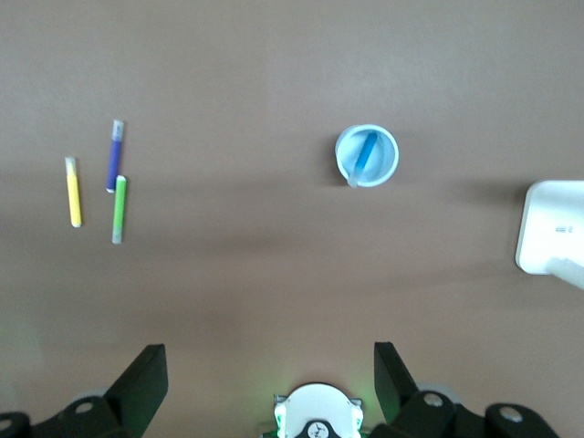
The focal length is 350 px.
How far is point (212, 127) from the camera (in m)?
0.62
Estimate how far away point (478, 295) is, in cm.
66.8
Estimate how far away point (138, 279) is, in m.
0.71
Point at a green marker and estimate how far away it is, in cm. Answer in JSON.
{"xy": [120, 182], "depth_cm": 64.5}
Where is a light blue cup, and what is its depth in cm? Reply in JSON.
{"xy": [380, 168], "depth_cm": 57.5}
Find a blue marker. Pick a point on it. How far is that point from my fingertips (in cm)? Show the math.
Where the fingertips would meet: at (270, 349), depth ≈ 16.4 cm
Blue marker: at (119, 125), depth ≈ 62.4 cm
Forward = object depth − fingertip depth = 62.4 − 16.4 = 46.0 cm
Right of the fingertips ≈ -30.0 cm
Down from the fingertips ≈ -22.9 cm
Straight-line distance = √(forward² + right² + down²) = √(46.0² + (-30.0)² + (-22.9)²) = 59.5 cm
